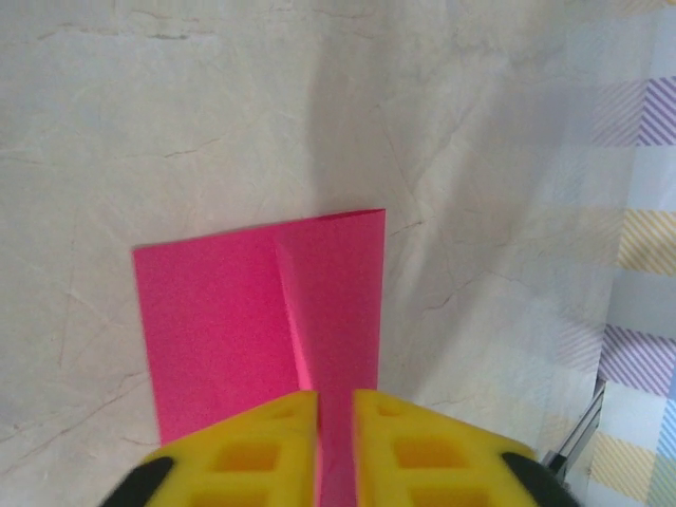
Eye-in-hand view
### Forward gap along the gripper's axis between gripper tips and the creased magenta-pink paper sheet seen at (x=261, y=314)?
The along-axis distance from the fingertips to the creased magenta-pink paper sheet seen at (x=261, y=314) works out to 4.1cm.

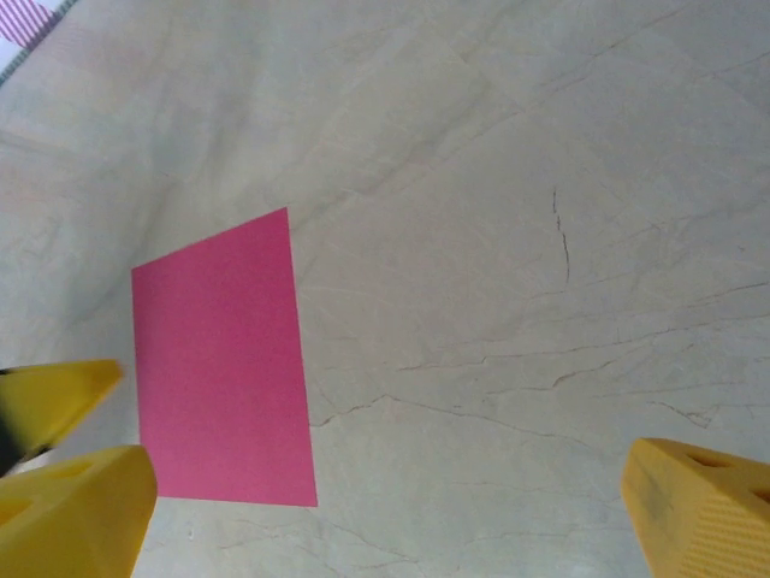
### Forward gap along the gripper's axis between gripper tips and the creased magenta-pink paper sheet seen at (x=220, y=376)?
The along-axis distance from the fingertips to the creased magenta-pink paper sheet seen at (x=220, y=376) works out to 20.7cm.

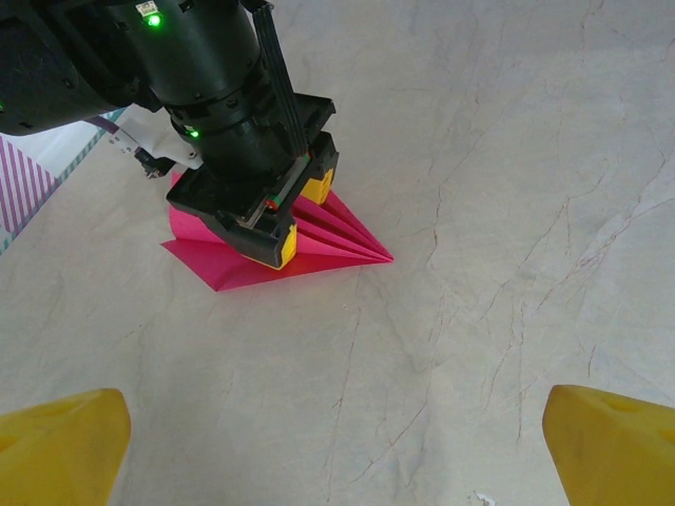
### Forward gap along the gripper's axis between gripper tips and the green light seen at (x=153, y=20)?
The along-axis distance from the fingertips to the green light seen at (x=153, y=20) works out to 11.5cm.

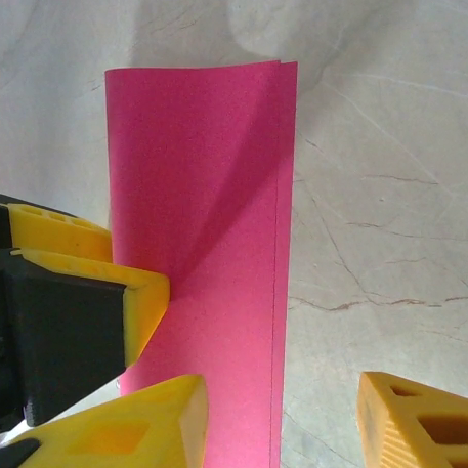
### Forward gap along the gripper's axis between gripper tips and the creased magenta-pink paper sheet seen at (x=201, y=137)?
The along-axis distance from the fingertips to the creased magenta-pink paper sheet seen at (x=201, y=137) works out to 10.8cm.

